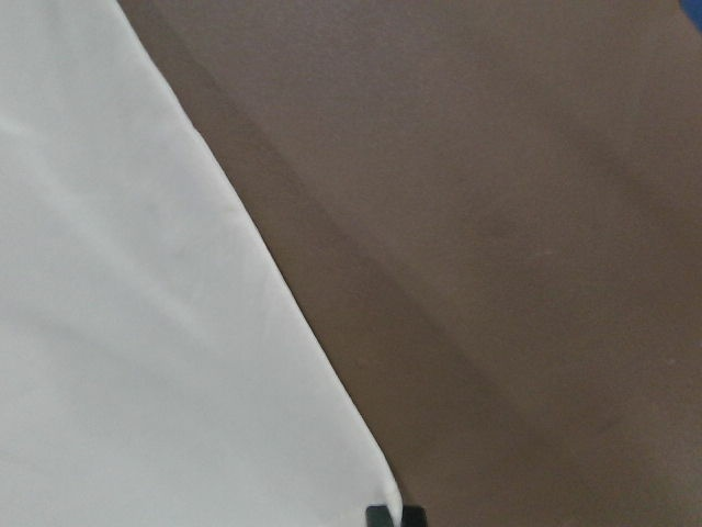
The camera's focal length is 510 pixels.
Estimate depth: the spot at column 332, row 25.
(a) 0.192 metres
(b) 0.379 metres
a
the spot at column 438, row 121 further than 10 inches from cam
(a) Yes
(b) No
b
